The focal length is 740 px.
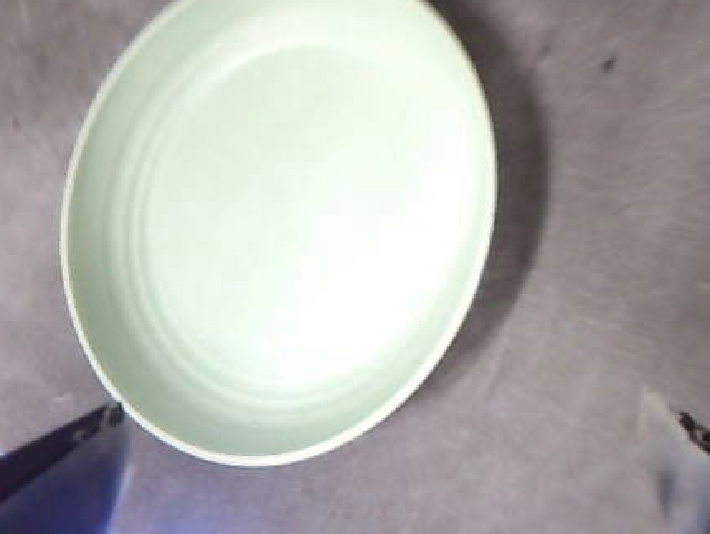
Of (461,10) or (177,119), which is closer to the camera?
(461,10)

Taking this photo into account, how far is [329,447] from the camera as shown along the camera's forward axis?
26.5 cm

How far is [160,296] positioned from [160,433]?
2.54 inches

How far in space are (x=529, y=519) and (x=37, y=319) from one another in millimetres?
256

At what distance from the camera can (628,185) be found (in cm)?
25.3

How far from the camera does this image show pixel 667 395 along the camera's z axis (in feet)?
0.784

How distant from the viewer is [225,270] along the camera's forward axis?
1.053ft

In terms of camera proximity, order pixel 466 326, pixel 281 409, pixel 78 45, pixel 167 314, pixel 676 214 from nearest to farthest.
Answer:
pixel 676 214 → pixel 466 326 → pixel 281 409 → pixel 167 314 → pixel 78 45

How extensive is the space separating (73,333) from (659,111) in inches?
10.92

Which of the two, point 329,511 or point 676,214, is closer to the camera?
point 676,214

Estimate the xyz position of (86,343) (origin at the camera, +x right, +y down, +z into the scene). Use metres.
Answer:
(-0.114, 0.032, 0.323)

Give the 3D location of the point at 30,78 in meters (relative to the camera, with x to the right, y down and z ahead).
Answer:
(-0.169, -0.098, 0.402)

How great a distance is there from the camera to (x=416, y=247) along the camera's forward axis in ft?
0.920

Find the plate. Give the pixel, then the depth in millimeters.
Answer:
(279,207), 311 millimeters

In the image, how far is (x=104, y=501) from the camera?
119mm

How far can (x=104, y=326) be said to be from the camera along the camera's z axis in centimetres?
33.0

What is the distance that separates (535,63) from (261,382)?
164 mm

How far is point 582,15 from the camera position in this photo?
269 mm
